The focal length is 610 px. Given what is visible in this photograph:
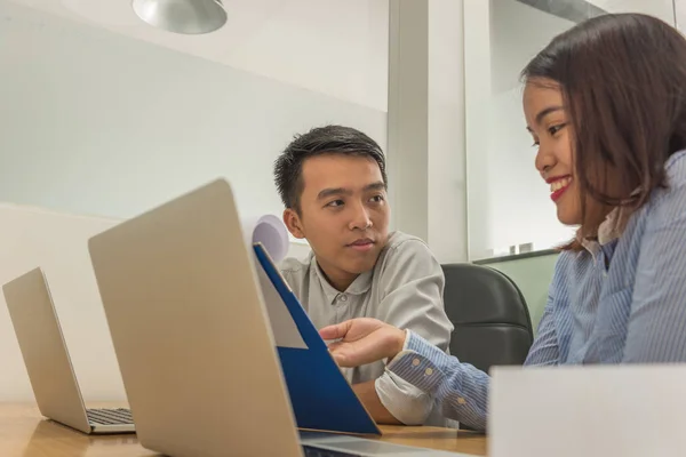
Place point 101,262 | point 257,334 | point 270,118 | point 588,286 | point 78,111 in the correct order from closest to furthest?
point 257,334 < point 101,262 < point 588,286 < point 78,111 < point 270,118

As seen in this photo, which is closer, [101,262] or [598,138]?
[101,262]

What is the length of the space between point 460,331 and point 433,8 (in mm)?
1227

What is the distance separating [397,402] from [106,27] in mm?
1385

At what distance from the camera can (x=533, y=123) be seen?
2.81 ft

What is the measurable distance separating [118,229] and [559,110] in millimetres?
583

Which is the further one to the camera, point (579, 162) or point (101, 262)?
point (579, 162)

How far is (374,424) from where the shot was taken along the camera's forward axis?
668 mm

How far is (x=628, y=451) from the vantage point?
0.76 feet

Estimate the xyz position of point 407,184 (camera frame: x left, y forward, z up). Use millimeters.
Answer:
(-214, 2023, 146)

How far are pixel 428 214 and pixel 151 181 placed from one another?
2.75 feet

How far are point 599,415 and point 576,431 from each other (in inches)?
0.4

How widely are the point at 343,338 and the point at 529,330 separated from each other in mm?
669

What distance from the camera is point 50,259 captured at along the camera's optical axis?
1449mm

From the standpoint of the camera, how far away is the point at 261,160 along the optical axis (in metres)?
1.96

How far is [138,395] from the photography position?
55cm

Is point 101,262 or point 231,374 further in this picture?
point 101,262

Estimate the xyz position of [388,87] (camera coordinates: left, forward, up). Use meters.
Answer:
(-0.16, 2.18, 0.50)

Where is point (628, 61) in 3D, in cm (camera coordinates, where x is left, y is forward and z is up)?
(-35, 76, 21)

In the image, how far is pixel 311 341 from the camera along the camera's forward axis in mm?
533

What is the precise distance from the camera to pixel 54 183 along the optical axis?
5.06 ft

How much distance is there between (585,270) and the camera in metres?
0.93

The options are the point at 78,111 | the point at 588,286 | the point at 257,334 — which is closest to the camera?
the point at 257,334
